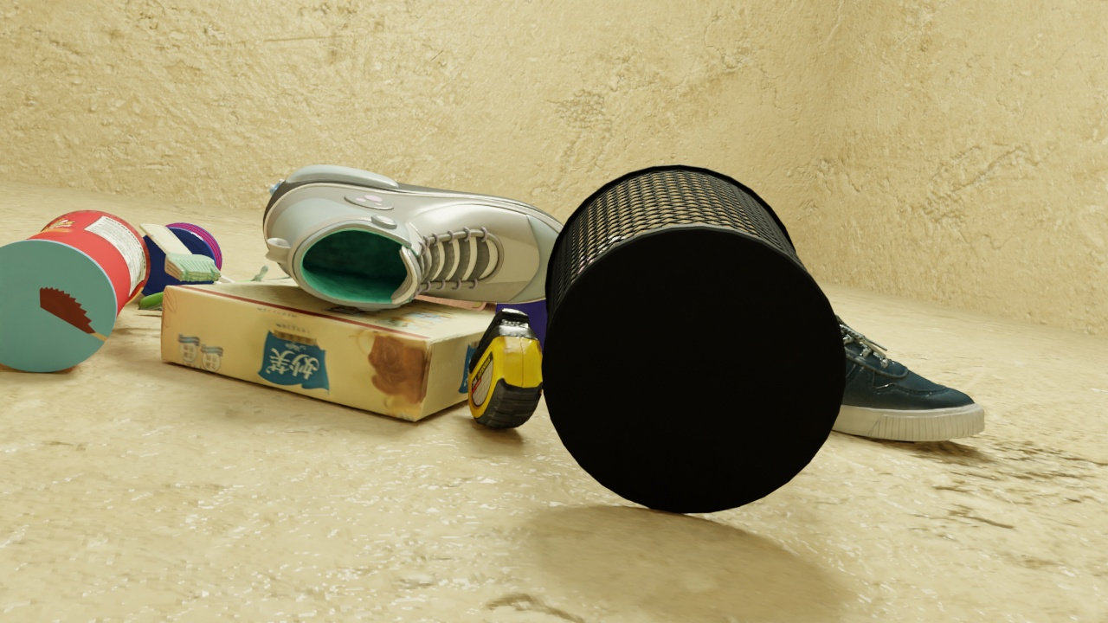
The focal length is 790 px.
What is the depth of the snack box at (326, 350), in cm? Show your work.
Opposite edges: (161, 320), (467, 367)
Real span parallel to the image plane ≈ 22.5 cm
Apparent span = √((467 - 161)² + (367 - 320)²) = 310 px
Distance from the camera = focal length × real span / apparent span = 790 × 22.5 / 310 = 57.3 cm
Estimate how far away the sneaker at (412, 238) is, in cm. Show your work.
Opposite edges: (263, 220), (546, 276)
Real span parallel to the image plane ≈ 21.1 cm
Apparent span = √((546 - 263)² + (276 - 220)²) = 288 px
Distance from the camera = focal length × real span / apparent span = 790 × 21.1 / 288 = 57.9 cm
